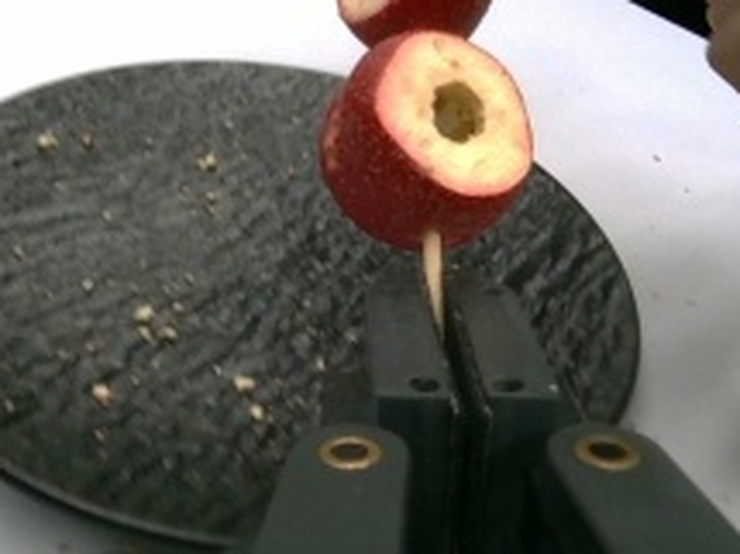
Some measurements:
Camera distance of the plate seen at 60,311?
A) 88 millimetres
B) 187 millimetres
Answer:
B)
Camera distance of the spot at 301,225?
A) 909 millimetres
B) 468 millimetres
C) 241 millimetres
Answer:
C)
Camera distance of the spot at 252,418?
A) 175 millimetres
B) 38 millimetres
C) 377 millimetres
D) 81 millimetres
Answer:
A)
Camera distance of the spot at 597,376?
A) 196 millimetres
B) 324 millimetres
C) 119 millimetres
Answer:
A)
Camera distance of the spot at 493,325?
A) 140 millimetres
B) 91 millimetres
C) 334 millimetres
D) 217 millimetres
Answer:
B)
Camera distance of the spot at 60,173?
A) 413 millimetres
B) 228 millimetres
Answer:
B)
